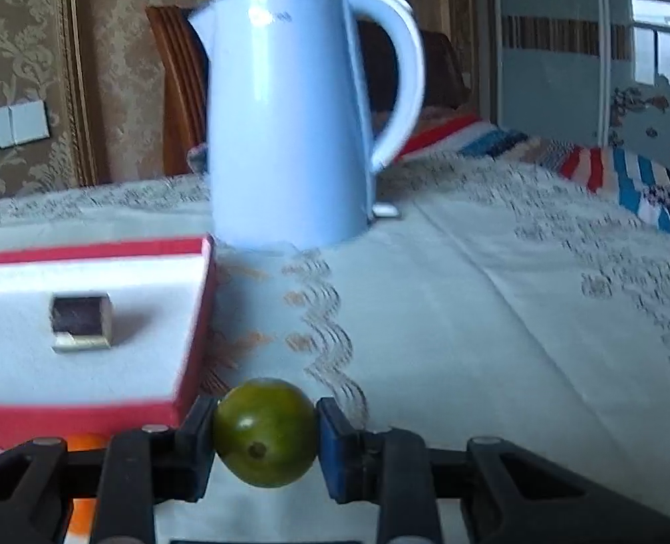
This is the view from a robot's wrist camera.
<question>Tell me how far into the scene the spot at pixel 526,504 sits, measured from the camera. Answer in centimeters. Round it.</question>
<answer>Close to 7 cm.</answer>
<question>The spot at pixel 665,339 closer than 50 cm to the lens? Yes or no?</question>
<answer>Yes</answer>
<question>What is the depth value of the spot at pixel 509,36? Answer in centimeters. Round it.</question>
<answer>Estimated at 322 cm.</answer>
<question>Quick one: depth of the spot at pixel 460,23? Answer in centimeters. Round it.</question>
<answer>Its depth is about 260 cm.</answer>
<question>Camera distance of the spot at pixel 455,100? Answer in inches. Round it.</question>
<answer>I'd estimate 96 in.</answer>
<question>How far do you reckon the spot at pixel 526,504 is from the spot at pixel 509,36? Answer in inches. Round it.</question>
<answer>Straight line: 151 in.</answer>
